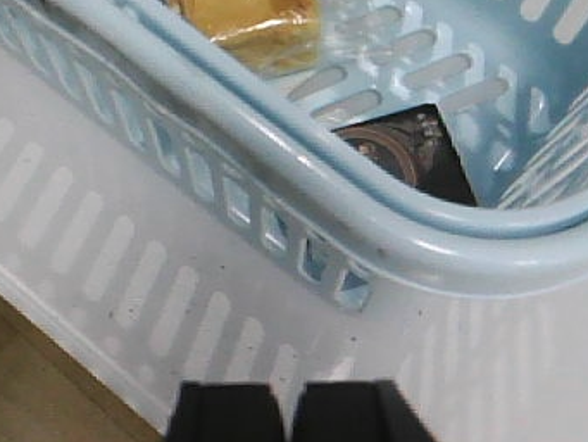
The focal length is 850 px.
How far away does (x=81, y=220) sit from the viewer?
0.389 m

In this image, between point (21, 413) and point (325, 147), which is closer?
point (325, 147)

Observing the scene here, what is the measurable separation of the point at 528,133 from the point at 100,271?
8.43 inches

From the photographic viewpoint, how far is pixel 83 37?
22.6 cm

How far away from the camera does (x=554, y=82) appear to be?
0.422 meters

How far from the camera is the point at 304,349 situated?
37.6 cm

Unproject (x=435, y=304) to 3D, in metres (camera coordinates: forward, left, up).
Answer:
(0.388, -0.064, -0.038)

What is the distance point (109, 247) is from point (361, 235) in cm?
20.8

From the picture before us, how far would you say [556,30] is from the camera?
408mm

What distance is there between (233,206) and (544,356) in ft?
0.508

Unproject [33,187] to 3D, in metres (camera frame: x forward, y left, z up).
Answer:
(0.392, 0.121, 0.016)

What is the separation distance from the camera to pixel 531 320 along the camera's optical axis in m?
0.390

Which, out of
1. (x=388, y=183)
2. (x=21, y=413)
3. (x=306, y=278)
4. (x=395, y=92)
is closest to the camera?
(x=388, y=183)

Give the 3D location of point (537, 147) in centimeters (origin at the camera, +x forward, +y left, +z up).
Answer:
(41.0, -11.6, 3.5)

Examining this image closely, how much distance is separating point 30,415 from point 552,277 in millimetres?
1023

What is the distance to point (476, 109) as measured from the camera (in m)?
0.420

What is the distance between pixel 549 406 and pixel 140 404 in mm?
178

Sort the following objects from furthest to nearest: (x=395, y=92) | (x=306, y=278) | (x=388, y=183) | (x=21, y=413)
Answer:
(x=21, y=413) > (x=395, y=92) > (x=306, y=278) > (x=388, y=183)

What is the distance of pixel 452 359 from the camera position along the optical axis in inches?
14.96

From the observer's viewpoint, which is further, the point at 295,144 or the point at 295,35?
the point at 295,35

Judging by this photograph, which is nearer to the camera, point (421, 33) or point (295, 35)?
point (295, 35)

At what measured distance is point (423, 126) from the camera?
38.5 cm

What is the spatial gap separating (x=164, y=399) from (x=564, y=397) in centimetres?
17.5
